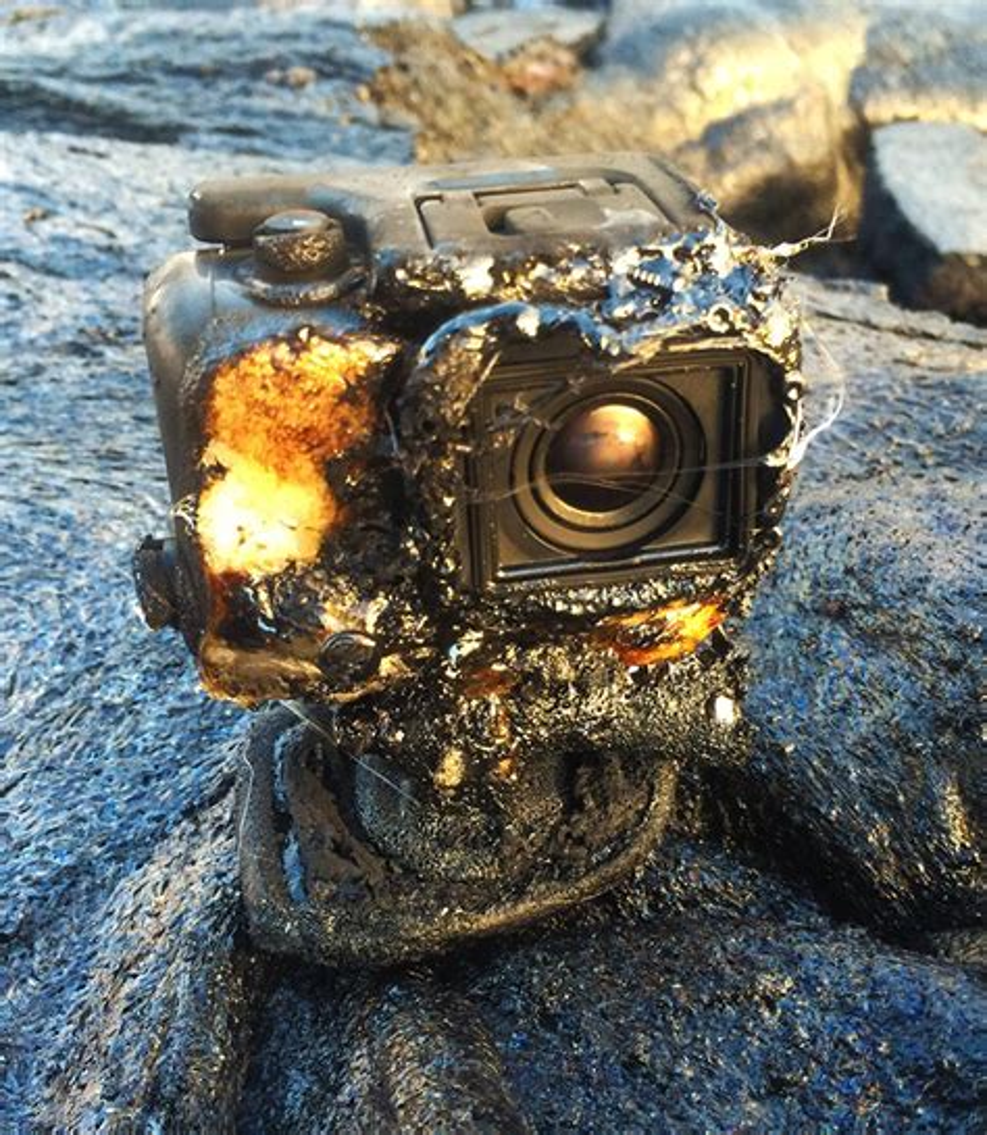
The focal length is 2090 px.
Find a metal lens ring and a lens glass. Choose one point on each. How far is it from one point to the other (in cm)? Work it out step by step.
Metal lens ring: at (640, 505), depth ≈ 22.6 cm
Lens glass: at (604, 457), depth ≈ 22.0 cm
Difference across the image ≈ 0.6 cm
Depth difference = 22.6 − 22.0 = 0.6 cm
Straight-line distance = √(difference across the image² + depth difference²) = √(0.6² + 0.6²) = 0.8 cm
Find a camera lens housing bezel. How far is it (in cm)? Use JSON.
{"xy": [648, 525], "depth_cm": 22.7}
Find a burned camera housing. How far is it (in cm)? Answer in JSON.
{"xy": [467, 523], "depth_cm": 21.9}
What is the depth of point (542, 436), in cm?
21.8
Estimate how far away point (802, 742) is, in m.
0.281
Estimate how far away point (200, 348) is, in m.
0.214
